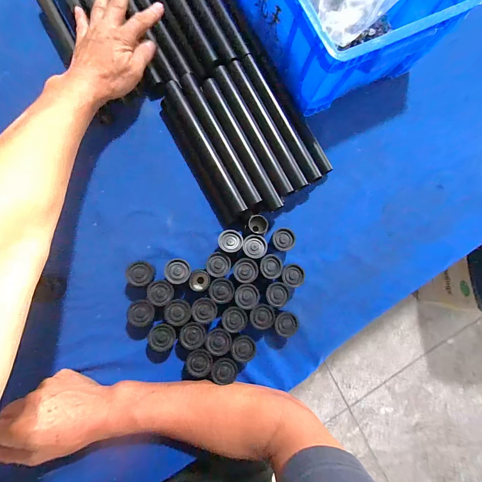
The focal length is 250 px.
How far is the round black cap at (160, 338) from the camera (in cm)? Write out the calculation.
Edges: (161, 323), (161, 352)
Actual size ≈ 4.1 cm
Apparent size = 352 − 323 = 29 px
Distance from the camera = focal length × actual size ÷ apparent size = 250 × 4.1 ÷ 29 = 35.3 cm
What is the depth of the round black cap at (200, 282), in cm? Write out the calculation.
Edges: (199, 269), (199, 292)
Actual size ≈ 3.3 cm
Apparent size = 292 − 269 = 23 px
Distance from the camera = focal length × actual size ÷ apparent size = 250 × 3.3 ÷ 23 = 35.9 cm
